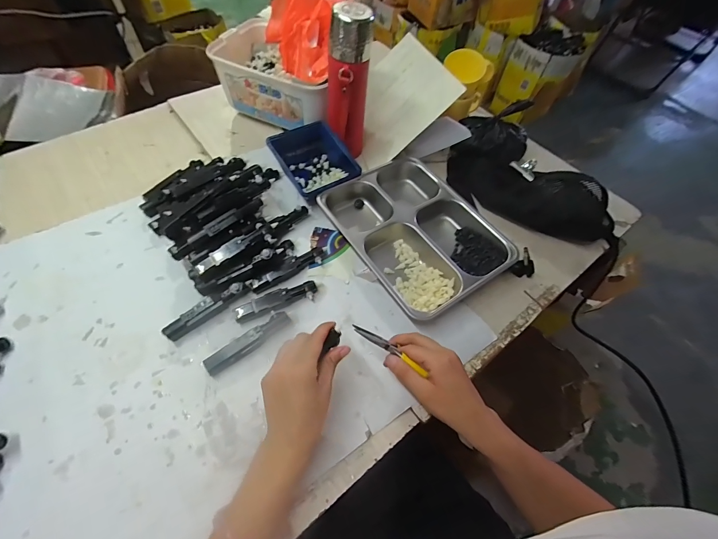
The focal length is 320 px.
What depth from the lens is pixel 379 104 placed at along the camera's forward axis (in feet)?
2.11

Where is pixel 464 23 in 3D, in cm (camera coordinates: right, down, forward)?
(50.8, -118.6, 153.2)

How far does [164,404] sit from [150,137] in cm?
52.1

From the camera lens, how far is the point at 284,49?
2.004 feet

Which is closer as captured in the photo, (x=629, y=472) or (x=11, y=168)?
(x=11, y=168)

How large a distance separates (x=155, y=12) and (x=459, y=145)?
5.614ft

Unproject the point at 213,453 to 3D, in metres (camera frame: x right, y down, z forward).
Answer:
(-0.170, 0.214, 0.369)

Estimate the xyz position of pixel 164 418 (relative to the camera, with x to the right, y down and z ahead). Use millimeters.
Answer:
(-236, 182, 386)

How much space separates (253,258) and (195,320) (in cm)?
11.5

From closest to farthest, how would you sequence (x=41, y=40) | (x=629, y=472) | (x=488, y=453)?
(x=488, y=453) < (x=629, y=472) < (x=41, y=40)

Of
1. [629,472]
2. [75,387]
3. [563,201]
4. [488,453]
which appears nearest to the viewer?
[488,453]

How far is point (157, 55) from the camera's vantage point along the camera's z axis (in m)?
0.76

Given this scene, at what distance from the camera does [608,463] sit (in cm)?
99.0

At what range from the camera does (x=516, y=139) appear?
599 millimetres

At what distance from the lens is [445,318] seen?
0.46 m

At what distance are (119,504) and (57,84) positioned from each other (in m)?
0.88

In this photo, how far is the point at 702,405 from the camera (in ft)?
3.80

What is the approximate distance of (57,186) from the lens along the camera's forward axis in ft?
1.87

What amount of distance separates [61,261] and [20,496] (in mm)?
309

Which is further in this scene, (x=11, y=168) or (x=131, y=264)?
(x=11, y=168)

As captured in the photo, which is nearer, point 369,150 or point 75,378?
point 75,378

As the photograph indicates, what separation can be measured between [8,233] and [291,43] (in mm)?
579

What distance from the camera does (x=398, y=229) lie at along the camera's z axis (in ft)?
1.68
